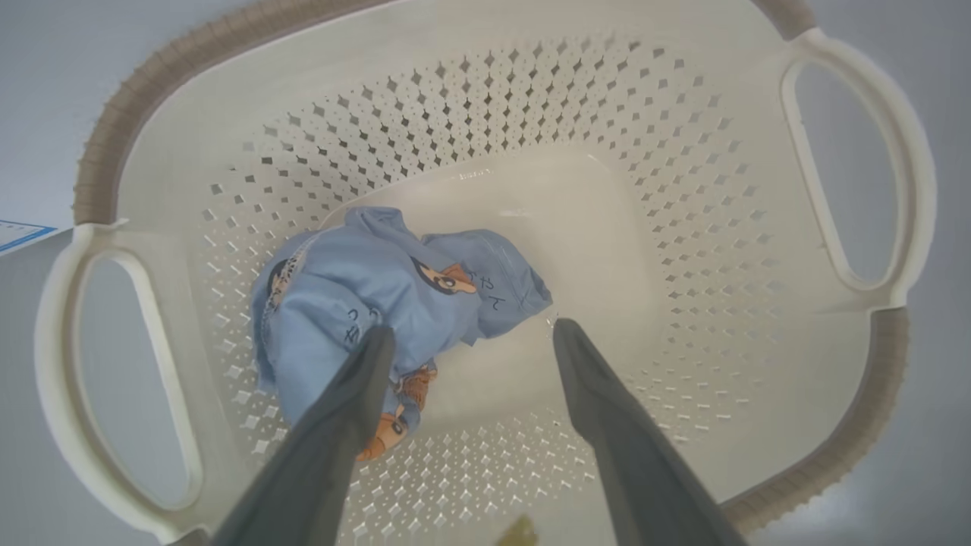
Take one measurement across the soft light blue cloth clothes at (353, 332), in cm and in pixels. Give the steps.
Physical span ≈ 14.5 cm
Endpoints: (279, 402), (461, 232)
Span in the image = √((461 - 279)² + (402 - 232)²) = 249 px
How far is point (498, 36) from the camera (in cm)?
17.4
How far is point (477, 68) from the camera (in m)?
0.190
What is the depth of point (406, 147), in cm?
23.4
